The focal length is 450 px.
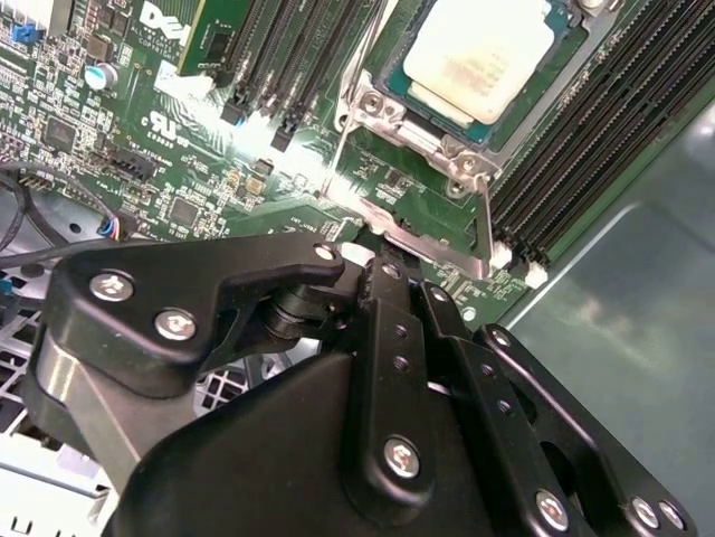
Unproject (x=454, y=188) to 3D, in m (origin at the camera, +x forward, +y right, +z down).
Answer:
(0.194, 0.043, -0.034)

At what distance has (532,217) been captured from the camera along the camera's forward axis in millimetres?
197

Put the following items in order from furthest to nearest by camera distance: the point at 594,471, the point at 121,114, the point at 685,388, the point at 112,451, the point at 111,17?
1. the point at 121,114
2. the point at 111,17
3. the point at 685,388
4. the point at 594,471
5. the point at 112,451

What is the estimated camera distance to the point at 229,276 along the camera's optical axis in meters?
0.087

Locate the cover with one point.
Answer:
(437, 253)

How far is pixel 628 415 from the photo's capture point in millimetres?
146

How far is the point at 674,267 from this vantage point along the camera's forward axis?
156 millimetres

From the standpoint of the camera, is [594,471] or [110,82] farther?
[110,82]

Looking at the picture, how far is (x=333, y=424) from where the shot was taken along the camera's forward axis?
0.233 feet

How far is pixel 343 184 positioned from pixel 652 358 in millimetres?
133

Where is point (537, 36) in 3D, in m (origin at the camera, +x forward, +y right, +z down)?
(0.155, 0.064, -0.081)

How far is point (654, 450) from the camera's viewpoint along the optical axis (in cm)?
13.4

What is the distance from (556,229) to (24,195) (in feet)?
0.781

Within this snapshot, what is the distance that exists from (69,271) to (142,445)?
2.9 centimetres

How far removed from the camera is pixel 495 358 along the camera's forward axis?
103 millimetres

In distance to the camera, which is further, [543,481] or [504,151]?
[504,151]

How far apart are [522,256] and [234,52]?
143 millimetres

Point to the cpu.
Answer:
(480, 57)

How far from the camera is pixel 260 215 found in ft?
0.668
